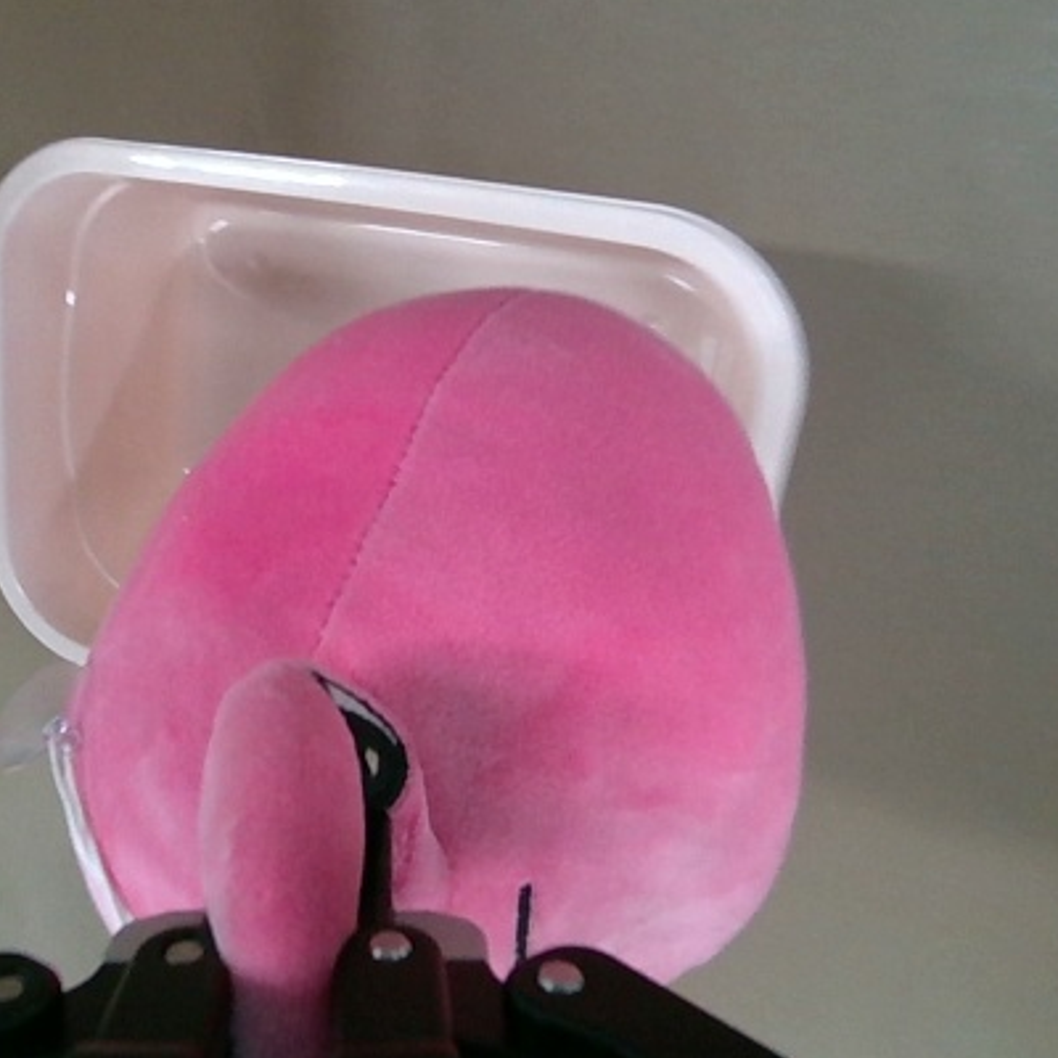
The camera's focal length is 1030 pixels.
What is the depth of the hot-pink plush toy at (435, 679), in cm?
18.6
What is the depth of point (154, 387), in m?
0.545
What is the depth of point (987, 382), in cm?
43.8
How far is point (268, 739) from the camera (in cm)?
13.7
